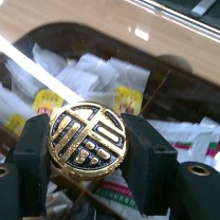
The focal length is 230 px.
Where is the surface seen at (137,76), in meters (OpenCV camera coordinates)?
(0.023, -0.030, 0.220)

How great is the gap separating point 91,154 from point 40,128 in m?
0.022

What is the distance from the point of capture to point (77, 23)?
0.728 feet

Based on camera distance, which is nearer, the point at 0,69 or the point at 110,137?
the point at 110,137

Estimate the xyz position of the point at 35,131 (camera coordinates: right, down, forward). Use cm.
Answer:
(-2.8, 0.8, 8.2)

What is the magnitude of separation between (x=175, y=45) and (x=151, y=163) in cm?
27.6

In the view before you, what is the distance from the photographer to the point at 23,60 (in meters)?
0.203

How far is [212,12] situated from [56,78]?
1650mm

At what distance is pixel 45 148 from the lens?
0.082 meters

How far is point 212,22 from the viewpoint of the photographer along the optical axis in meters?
1.526

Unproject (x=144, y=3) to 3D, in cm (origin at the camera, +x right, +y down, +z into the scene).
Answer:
(5.1, -16.4, 37.4)

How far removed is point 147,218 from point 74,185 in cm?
4.8

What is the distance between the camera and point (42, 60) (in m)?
0.214

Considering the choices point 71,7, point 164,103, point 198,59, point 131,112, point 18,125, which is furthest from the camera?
point 71,7

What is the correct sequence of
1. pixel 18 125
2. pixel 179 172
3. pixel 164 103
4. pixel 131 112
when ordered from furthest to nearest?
pixel 164 103 > pixel 131 112 > pixel 18 125 > pixel 179 172

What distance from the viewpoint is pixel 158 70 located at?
213mm

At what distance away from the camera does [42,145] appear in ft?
0.252

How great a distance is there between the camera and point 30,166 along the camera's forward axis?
0.223 ft

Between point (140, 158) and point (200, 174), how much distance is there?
0.019m

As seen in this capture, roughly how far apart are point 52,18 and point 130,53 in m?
0.172

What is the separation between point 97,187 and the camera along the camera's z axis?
0.173 metres

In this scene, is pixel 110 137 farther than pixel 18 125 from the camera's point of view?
No

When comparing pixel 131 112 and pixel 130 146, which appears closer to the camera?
pixel 130 146
